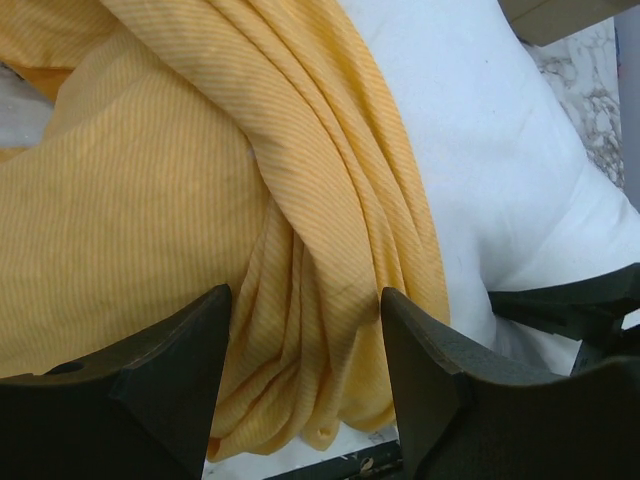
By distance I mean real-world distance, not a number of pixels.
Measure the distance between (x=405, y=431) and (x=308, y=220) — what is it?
0.219 feet

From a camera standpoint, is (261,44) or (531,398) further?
(261,44)

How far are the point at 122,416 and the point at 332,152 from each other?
0.316ft

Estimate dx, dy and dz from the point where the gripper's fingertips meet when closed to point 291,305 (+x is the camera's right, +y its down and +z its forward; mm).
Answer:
(-5, 3, -10)

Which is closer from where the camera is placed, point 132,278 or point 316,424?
point 132,278

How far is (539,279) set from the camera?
260 millimetres

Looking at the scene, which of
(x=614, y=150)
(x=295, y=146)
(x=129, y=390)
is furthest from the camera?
(x=614, y=150)

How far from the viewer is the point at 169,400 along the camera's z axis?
89mm

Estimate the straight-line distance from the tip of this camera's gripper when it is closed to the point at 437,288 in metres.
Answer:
0.056

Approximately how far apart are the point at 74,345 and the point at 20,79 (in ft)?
0.692

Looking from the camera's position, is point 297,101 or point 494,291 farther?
point 494,291

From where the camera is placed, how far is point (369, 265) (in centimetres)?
13.7

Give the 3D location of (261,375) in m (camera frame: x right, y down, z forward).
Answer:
(-0.024, 0.051, 0.151)

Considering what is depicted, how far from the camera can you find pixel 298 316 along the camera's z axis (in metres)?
0.140

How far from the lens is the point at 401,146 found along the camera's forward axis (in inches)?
6.04

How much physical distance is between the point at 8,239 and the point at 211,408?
0.090m

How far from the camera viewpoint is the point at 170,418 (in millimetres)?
89

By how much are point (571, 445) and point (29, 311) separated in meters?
0.155

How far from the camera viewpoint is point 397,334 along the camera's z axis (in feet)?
0.380

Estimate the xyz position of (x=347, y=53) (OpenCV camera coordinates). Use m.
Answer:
(0.009, -0.071, 0.144)

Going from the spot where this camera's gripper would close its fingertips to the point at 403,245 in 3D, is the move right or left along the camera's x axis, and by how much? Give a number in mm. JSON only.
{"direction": "right", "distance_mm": 38}

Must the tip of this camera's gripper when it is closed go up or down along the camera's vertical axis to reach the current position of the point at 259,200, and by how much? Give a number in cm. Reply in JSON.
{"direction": "up", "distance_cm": 3.4}

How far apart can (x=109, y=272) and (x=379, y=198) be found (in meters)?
0.098

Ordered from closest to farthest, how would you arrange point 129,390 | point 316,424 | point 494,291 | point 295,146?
point 129,390
point 295,146
point 316,424
point 494,291

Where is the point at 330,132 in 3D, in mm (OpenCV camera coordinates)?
(2, -39, 135)

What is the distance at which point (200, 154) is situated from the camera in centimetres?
13.3

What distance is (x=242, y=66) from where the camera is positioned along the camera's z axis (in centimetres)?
12.0
